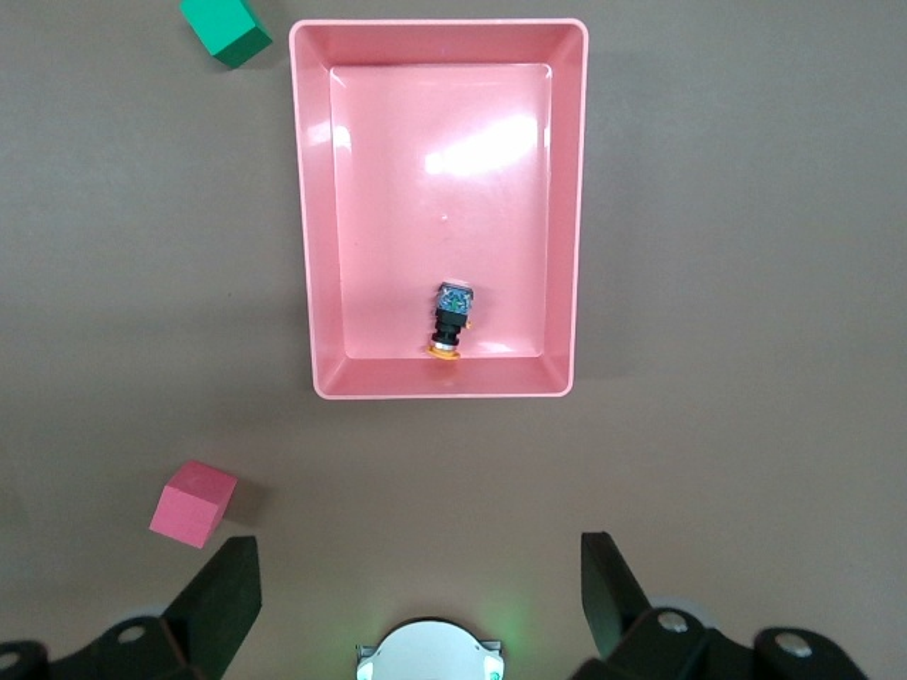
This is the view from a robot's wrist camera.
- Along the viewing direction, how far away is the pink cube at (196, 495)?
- In camera coordinates, the pink cube at (196, 495) has a depth of 59.5 centimeters.
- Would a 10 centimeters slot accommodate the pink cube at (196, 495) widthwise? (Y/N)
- Y
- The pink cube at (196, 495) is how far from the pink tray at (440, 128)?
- From the pink tray at (440, 128) to the pink cube at (196, 495) it is 46.8 centimeters.
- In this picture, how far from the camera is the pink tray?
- In camera coordinates, the pink tray has a depth of 54.6 centimeters.
